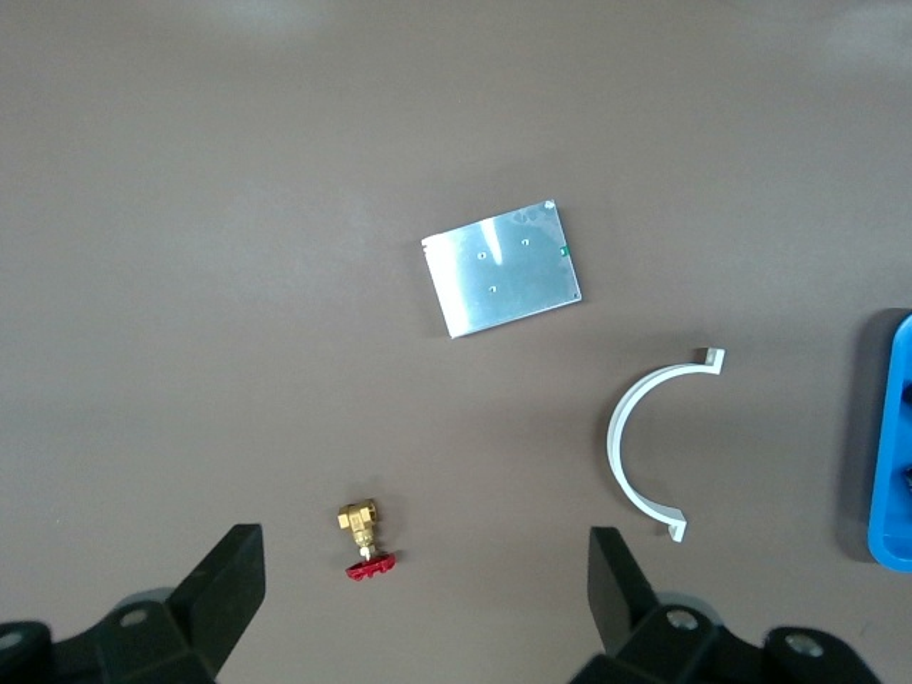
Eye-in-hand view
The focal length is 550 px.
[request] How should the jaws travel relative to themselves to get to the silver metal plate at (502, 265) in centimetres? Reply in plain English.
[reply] The TCP reaches the silver metal plate after a tool-frame translation of 4.9 centimetres right, 10.8 centimetres up and 36.8 centimetres forward.
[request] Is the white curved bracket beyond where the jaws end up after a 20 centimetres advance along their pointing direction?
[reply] yes
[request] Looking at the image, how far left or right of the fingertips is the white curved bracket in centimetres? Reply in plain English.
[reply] In the left-right direction, the white curved bracket is displaced from the claw by 16.4 centimetres right.
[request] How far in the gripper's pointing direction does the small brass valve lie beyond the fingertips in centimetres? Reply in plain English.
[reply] Ignoring sideways offset, the small brass valve is ahead of the fingertips along the approach axis by 39.5 centimetres.
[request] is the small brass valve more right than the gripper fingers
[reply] no
